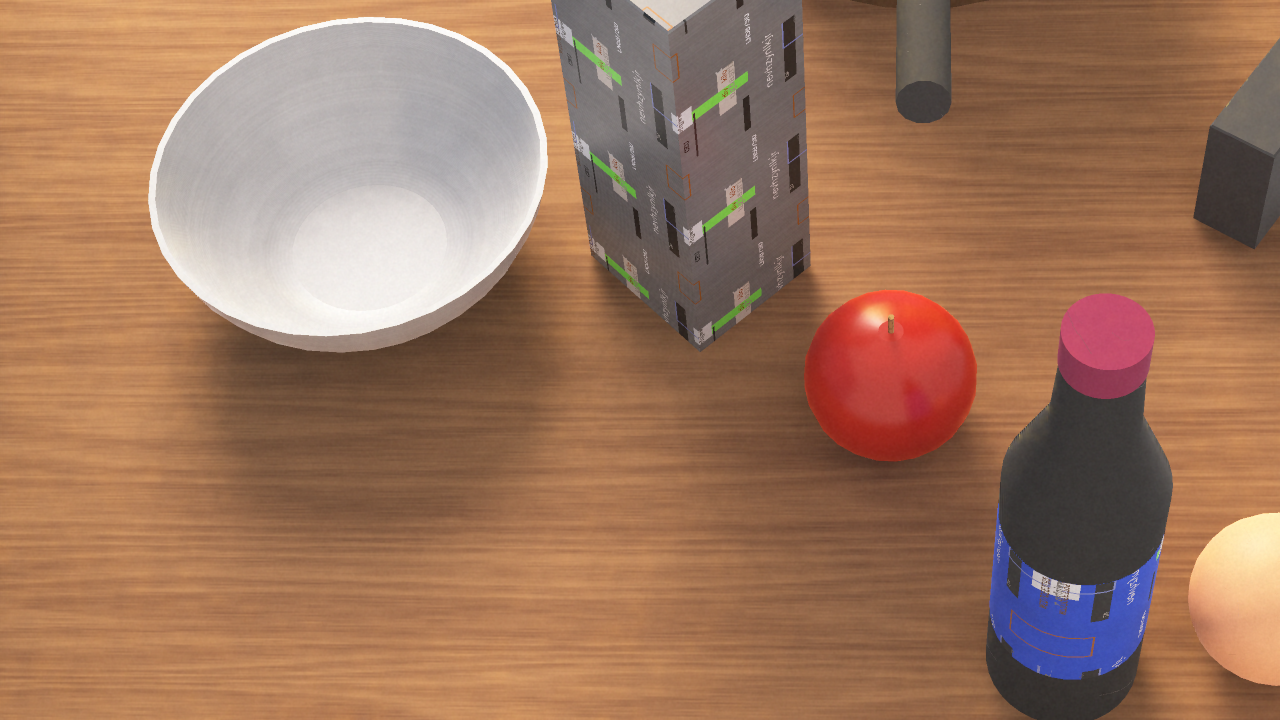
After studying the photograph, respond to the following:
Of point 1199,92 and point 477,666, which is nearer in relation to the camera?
point 477,666

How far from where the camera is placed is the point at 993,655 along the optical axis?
971mm

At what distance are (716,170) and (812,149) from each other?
0.512 feet

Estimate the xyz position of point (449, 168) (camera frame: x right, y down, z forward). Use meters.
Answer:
(-0.088, -0.088, 1.140)

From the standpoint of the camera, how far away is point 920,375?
1.00 metres

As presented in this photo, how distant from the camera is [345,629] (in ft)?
3.35

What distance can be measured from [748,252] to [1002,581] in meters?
0.21

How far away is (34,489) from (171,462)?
6.0 cm

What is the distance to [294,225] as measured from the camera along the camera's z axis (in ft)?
3.73

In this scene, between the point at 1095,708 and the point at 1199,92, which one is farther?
the point at 1199,92

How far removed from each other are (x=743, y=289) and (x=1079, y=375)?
0.29 meters

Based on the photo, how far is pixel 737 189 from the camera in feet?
3.34

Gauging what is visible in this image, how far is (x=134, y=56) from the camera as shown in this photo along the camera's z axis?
3.957ft

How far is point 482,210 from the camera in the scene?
1.12m

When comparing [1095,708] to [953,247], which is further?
[953,247]

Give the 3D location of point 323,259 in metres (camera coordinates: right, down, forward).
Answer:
(-0.143, -0.046, 1.124)

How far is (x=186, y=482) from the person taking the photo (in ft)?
3.50

